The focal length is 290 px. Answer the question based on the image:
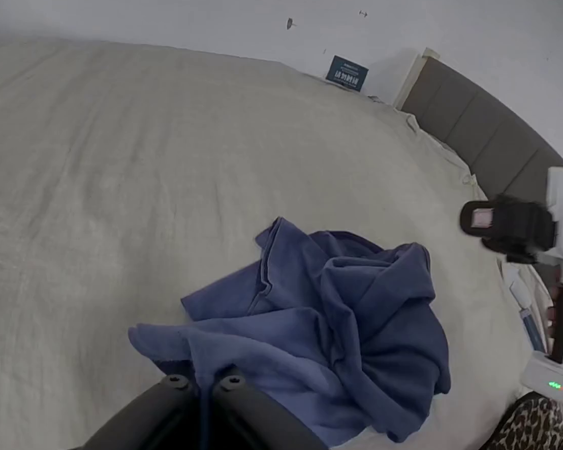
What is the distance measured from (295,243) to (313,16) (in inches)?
40.39

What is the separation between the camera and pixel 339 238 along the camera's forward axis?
38.0 centimetres

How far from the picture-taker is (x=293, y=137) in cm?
54.6

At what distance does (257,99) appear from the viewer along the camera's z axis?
630mm

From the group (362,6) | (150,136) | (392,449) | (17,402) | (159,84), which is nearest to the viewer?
(17,402)

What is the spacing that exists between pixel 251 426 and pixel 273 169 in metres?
0.403

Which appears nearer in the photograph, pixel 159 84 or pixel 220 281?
pixel 220 281

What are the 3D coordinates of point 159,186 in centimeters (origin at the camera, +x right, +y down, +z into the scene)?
(-14.6, -4.9, 32.4)

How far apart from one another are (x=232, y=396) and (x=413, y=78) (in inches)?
55.96

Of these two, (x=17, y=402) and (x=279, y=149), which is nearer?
(x=17, y=402)

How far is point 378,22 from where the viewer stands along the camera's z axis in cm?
99.1

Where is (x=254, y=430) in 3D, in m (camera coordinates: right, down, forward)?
(-0.004, 0.054, 0.064)

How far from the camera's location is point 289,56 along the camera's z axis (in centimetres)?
103.8

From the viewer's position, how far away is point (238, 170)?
1.334 feet

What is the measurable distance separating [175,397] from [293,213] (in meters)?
0.329

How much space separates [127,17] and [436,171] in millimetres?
1119

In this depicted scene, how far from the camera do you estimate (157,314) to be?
0.224 m

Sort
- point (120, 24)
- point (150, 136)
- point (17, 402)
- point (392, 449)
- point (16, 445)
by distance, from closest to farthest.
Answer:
point (16, 445), point (17, 402), point (392, 449), point (150, 136), point (120, 24)

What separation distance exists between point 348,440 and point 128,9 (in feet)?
4.050

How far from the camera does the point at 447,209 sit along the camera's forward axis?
2.054 ft

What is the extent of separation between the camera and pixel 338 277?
0.268 metres

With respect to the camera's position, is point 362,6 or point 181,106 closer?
point 181,106

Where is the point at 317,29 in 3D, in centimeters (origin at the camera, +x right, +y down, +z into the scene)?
(18.4, -75.9, 97.9)
